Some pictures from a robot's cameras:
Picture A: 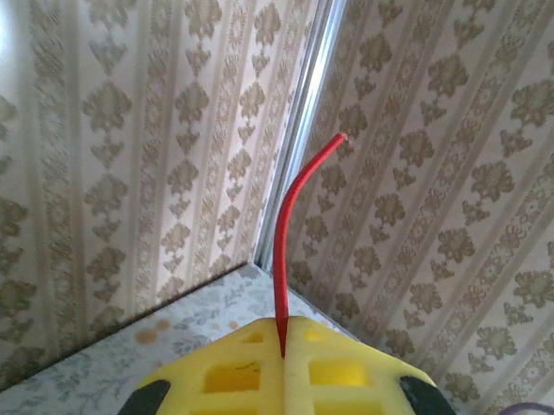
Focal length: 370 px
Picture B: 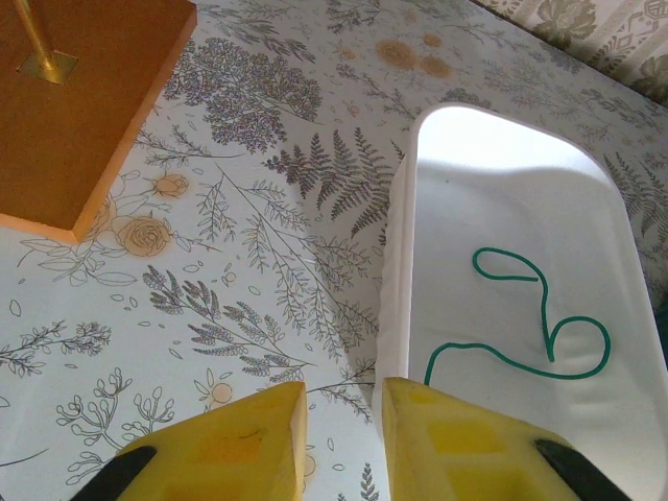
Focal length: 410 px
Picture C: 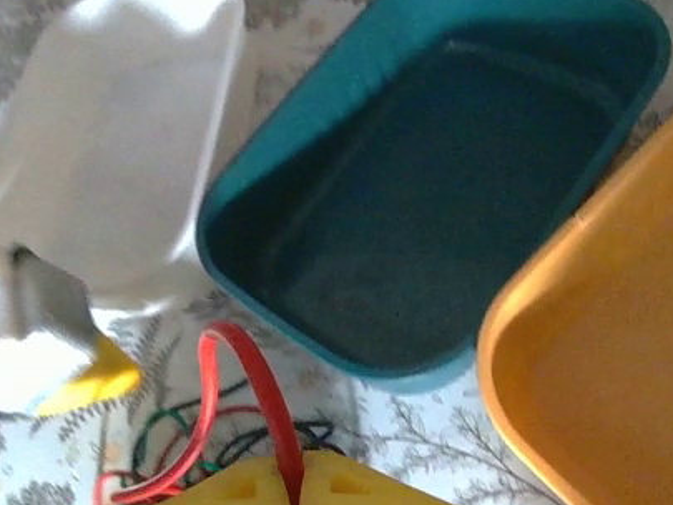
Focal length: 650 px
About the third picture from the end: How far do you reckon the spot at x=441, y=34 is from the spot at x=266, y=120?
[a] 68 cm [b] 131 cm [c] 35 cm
[c]
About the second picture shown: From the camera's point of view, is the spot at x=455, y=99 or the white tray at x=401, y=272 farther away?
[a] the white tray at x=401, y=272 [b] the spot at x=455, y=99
[b]
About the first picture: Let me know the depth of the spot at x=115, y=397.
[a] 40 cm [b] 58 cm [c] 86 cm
[b]
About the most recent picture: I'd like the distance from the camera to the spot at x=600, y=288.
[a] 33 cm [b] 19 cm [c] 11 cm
[a]
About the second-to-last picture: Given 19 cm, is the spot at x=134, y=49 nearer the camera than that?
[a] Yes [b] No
[b]
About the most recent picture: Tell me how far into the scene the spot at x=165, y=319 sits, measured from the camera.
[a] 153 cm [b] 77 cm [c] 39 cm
[c]
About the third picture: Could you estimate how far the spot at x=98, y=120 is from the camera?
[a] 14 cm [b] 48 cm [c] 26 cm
[b]
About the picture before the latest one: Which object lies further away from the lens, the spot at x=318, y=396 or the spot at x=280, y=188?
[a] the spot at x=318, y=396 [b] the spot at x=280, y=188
[b]
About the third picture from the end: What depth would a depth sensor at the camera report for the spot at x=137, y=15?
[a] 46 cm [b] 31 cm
[a]
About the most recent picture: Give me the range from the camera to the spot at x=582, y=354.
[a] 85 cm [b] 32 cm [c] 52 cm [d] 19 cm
[b]
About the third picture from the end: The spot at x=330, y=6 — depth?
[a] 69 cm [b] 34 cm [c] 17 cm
[a]
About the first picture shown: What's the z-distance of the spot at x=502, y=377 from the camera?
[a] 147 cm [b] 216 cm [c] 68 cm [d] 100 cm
[c]
